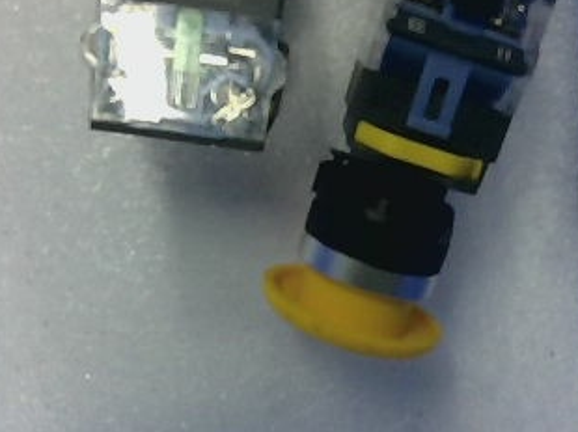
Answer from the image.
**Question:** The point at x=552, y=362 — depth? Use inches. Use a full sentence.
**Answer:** The point at x=552, y=362 sits 8.1 inches from the camera.

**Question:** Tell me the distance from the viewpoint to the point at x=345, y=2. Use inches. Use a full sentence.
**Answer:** The distance between the lens and the point at x=345, y=2 is 7.3 inches.

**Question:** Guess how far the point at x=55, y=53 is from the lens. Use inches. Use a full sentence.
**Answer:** The photo places the point at x=55, y=53 at a depth of 7.3 inches.

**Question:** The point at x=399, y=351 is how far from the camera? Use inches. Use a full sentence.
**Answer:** The point at x=399, y=351 appears at a camera distance of 6.7 inches.

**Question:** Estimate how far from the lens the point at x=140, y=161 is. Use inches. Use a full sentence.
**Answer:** From the viewpoint of this photo, the point at x=140, y=161 is 7.6 inches away.

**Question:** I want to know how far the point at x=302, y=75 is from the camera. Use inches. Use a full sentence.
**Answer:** The distance from the camera to the point at x=302, y=75 is 7.4 inches.

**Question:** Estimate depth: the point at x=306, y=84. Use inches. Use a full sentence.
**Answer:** The point at x=306, y=84 sits 7.5 inches from the camera.

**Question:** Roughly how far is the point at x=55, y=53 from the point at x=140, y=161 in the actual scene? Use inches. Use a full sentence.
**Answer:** The direct distance between the point at x=55, y=53 and the point at x=140, y=161 works out to 1.1 inches.

